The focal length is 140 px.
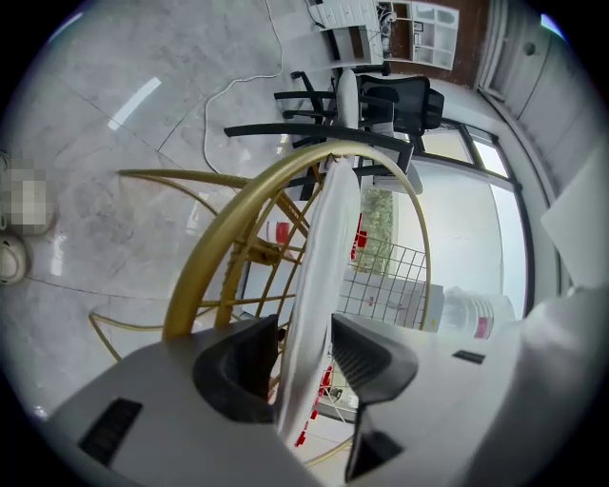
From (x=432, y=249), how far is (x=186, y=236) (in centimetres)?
154.0

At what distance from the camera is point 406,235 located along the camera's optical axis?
1.06 metres

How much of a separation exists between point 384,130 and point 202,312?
115.6cm

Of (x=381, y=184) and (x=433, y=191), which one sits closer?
(x=381, y=184)

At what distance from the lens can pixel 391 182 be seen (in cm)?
43.3

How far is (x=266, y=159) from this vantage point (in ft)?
2.12

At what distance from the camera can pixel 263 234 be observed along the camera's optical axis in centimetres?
53.0

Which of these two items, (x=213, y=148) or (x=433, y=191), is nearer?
(x=213, y=148)

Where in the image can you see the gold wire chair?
[214, 252]

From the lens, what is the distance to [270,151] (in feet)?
2.17

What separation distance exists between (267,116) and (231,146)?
0.32 m

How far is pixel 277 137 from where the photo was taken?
68.3cm

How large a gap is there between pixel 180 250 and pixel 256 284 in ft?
1.07

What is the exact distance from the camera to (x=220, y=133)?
39.3 centimetres

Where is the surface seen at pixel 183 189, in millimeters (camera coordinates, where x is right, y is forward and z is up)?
(-351, 330, 156)

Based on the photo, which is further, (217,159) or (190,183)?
(217,159)

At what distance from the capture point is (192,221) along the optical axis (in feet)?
1.23

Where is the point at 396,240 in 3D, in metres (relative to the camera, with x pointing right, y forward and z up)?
(0.782, 1.083, 0.024)
